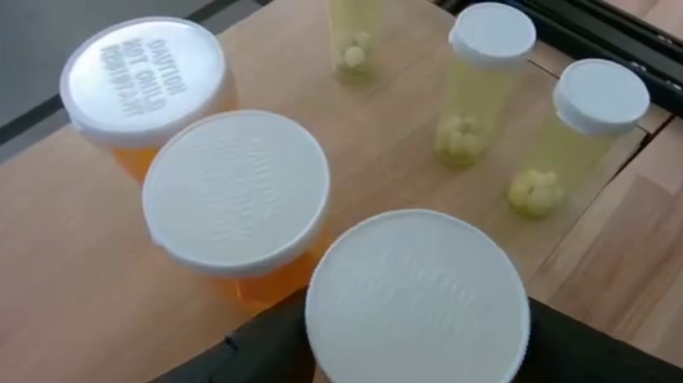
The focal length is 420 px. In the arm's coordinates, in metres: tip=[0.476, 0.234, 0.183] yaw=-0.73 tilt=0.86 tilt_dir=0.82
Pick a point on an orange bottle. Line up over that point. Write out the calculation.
Orange bottle: pixel (416, 316)
Going straight down, the gripper lands at: (416, 308)
Gap right in the image: about -0.003 m
Gap up in the image: about -0.011 m
Image right, in the arm's axes = (cos(yaw), sin(yaw)) = (cos(-0.73), sin(-0.73)) = (0.745, -0.667)
Image up, in the arm's axes = (-sin(yaw), cos(yaw)) = (0.667, 0.745)
Move = gap right * image right + gap up * image up = -0.003 * (0.745, -0.667) + (-0.011) * (0.667, 0.745) = (-0.010, -0.006) m
New position = tip + move = (0.476, 0.234) + (-0.010, -0.006) = (0.466, 0.228) m
Distance to move = sqrt((-0.010)^2 + (-0.006)^2) = 0.012 m
Lined up before moving (within 0.02 m)? 0.012 < 0.02, so yes
